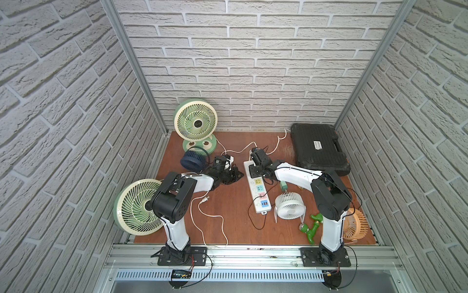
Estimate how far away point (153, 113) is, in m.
1.108
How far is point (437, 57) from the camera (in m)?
0.599
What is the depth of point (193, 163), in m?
0.936
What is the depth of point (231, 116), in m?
1.166
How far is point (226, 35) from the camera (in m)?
0.804
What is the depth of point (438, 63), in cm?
59.6
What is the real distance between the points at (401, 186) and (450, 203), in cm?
17.0
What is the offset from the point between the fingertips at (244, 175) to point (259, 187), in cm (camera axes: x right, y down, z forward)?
8.2, 5.8, -1.5
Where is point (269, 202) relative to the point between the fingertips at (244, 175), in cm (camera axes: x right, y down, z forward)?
12.5, 12.2, -6.6
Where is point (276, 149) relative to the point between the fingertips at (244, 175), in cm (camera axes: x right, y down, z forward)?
20.5, -13.9, 16.4
